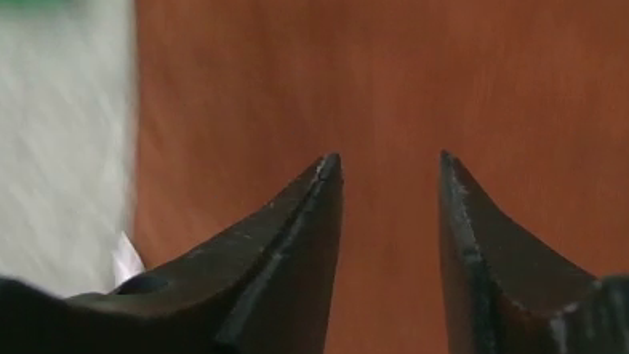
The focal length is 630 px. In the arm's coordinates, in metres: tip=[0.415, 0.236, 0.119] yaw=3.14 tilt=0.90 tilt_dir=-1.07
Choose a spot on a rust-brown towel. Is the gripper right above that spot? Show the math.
Rust-brown towel: at (554, 32)
Where the gripper would land: (539, 116)
Offset right in the image ≈ 0.005 m
Offset up in the image ≈ 0.030 m
Image right, in the arm's axes = (cos(yaw), sin(yaw)) = (cos(3.14), sin(3.14)) = (-1.000, 0.002)
Image up, in the arm's axes = (-sin(yaw), cos(yaw)) = (-0.002, -1.000)
Move = offset right × image right + offset up × image up = 0.005 × (-1.000, 0.002) + 0.030 × (-0.002, -1.000) = (-0.005, -0.030) m
Target = tip + move = (0.415, 0.236) + (-0.005, -0.030) = (0.410, 0.206) m
Distance to move = √((-0.005)² + (-0.030)²) = 0.030 m
Lined up (within 0.02 m)? 0.030 ≥ 0.02, so no
